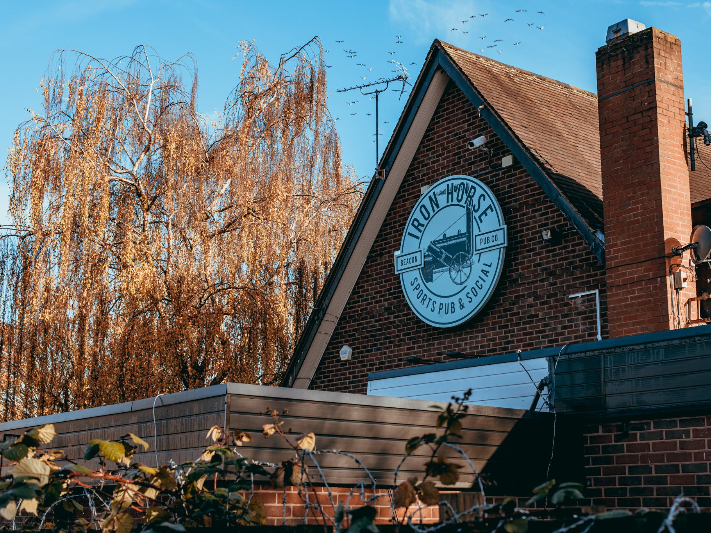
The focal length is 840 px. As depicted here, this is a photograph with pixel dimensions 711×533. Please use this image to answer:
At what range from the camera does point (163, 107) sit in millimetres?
18015

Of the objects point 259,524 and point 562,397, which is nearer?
point 259,524

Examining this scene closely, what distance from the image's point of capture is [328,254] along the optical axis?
63.0 ft

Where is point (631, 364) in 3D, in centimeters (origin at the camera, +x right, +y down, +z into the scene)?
(247, 88, 747)

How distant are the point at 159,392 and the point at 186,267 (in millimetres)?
2469

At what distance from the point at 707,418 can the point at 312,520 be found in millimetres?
3365

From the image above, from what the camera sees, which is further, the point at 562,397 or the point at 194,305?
the point at 194,305

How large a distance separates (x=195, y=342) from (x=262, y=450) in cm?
1009

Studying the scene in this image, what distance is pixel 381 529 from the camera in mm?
3333

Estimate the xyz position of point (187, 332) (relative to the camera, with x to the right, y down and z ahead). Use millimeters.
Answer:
(-3157, 1247, 15795)

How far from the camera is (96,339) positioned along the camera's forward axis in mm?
15158

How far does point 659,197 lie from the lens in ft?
33.0

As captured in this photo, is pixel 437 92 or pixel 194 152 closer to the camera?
pixel 437 92

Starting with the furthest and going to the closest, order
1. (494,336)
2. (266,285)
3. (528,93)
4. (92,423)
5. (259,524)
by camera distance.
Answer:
(266,285), (528,93), (494,336), (92,423), (259,524)

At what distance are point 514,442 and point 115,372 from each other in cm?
940

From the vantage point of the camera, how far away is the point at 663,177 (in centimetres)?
1012

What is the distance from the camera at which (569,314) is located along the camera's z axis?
1098cm

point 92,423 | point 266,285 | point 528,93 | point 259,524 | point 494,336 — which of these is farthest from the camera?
point 266,285

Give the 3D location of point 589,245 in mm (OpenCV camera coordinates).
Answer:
(3048, -280, 10868)

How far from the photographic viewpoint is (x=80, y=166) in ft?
50.5

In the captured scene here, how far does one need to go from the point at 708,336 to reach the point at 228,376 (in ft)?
36.3

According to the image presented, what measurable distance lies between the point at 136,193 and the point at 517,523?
15232mm

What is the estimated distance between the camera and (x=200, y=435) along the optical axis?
20.9ft
